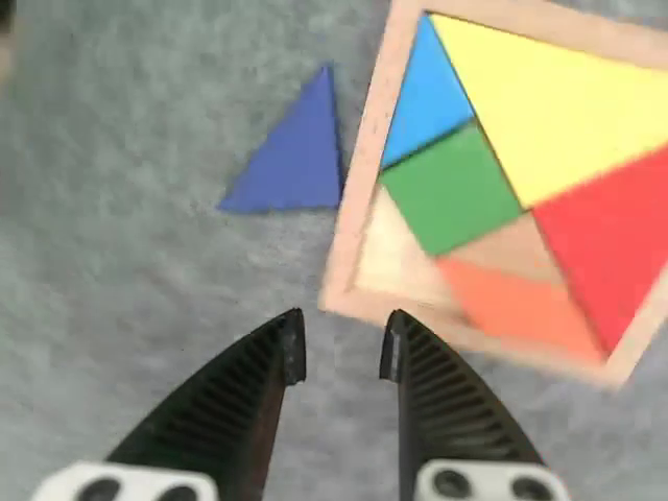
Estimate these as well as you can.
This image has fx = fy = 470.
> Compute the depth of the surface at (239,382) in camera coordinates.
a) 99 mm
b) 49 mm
a
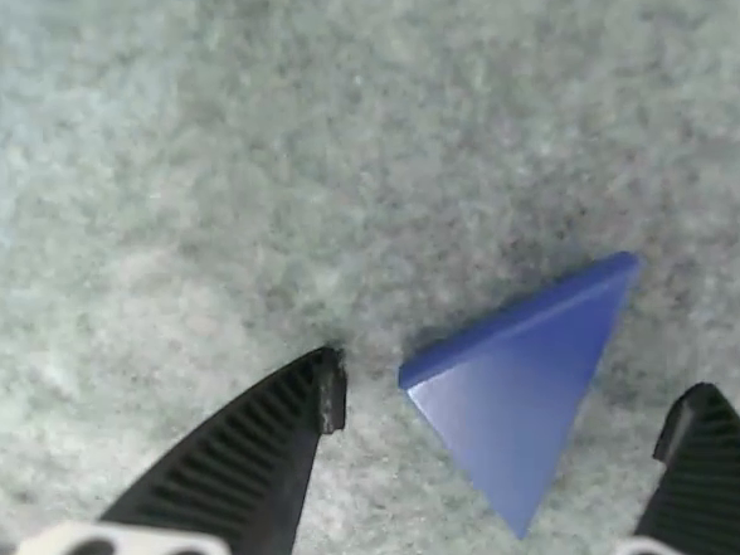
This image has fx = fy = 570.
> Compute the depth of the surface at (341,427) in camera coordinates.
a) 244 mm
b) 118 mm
b
